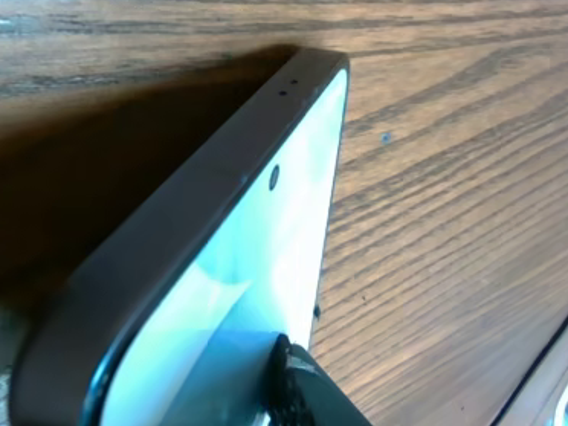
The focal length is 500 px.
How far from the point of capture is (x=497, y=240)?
0.212 m

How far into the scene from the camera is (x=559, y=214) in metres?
0.249

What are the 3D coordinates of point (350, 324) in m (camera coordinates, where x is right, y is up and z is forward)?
(0.020, -0.035, 0.162)

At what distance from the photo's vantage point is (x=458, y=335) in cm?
24.7

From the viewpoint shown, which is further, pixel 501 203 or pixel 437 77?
pixel 501 203

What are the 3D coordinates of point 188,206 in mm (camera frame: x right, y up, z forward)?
(-12, 1, 61)

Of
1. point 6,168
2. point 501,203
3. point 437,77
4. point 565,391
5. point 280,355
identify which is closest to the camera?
point 6,168

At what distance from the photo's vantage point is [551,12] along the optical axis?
0.143 meters

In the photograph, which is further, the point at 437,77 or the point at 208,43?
the point at 437,77

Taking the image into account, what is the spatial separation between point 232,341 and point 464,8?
3.57 inches

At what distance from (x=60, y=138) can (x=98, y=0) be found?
20 millimetres

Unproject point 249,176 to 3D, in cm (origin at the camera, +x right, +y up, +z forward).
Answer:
(-0.5, 0.5, 6.6)

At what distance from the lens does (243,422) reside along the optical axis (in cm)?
8.8

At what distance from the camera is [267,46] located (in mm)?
83

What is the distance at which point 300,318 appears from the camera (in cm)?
10.5

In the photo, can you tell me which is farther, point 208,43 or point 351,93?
point 351,93

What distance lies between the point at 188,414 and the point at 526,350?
1.177ft

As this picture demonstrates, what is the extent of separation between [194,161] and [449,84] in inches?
3.31

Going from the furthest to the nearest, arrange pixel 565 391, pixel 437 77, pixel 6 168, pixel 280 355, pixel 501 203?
pixel 565 391 > pixel 501 203 > pixel 437 77 > pixel 280 355 > pixel 6 168

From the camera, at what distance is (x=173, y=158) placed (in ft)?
0.268

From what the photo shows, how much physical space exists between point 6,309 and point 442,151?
0.115m

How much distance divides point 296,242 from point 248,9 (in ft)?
0.130

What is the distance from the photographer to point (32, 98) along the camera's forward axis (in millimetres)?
61
